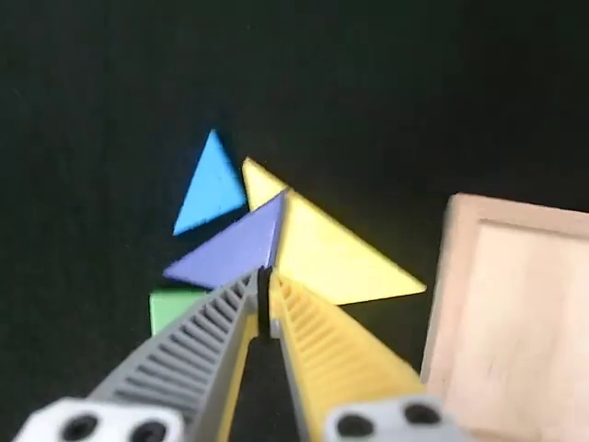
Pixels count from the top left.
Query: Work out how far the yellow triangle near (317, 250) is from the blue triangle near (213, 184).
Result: Close to 53 millimeters.
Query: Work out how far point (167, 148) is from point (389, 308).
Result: Close to 119 millimeters.
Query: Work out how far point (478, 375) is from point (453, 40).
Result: Close to 142 millimeters.
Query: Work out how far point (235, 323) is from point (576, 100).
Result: Close to 170 millimeters.
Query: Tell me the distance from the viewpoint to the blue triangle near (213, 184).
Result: Looks like 179 millimeters.
